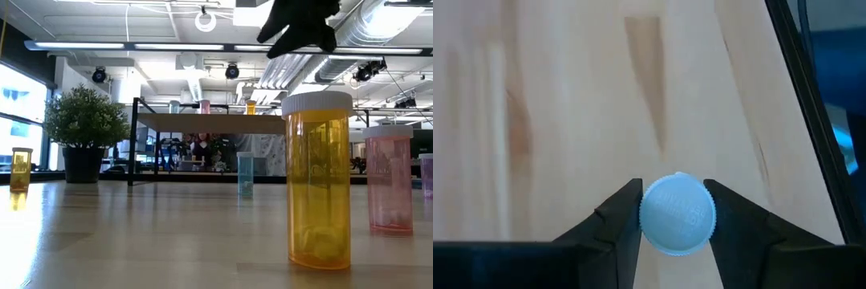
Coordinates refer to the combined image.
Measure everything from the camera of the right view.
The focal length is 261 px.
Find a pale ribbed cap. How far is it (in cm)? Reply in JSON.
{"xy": [676, 214], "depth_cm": 8.5}
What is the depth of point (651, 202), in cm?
8.6
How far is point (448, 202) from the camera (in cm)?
16.5
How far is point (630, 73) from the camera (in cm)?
20.5
